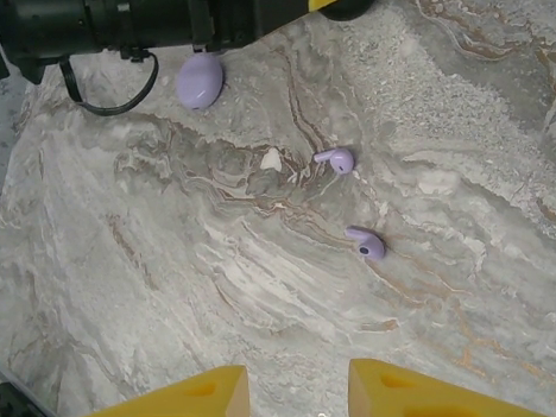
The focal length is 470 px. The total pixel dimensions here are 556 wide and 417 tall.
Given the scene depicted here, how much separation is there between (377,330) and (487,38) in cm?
18.3

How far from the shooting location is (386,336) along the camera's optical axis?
10.77 inches

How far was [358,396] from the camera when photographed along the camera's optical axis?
0.08 m

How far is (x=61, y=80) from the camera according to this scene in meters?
0.63

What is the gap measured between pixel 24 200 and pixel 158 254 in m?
0.32

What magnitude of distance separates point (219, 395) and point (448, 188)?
220mm

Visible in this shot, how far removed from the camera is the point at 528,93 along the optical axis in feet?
0.80

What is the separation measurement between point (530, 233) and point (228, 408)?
0.21 meters

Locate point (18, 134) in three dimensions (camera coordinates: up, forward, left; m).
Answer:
(0.109, 0.691, 0.382)

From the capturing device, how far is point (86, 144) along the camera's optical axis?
552 millimetres

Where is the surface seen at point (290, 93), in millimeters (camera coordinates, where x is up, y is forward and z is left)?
(88, 355, -10)

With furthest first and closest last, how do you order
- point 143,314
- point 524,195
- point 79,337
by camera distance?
point 79,337 > point 143,314 > point 524,195

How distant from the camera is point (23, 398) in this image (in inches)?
21.31

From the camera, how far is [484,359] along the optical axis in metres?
0.24

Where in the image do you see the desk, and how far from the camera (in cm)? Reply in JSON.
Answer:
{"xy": [505, 158], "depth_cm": 24.6}

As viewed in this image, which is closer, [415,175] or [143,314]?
[415,175]

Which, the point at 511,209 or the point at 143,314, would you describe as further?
the point at 143,314

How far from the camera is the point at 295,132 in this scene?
346 mm
